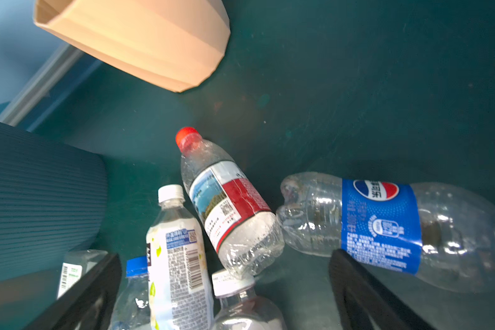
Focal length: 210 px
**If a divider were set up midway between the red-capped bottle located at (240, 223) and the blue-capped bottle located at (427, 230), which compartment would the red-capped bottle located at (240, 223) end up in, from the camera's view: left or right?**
left

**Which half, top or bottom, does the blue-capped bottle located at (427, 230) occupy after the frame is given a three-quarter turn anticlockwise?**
bottom

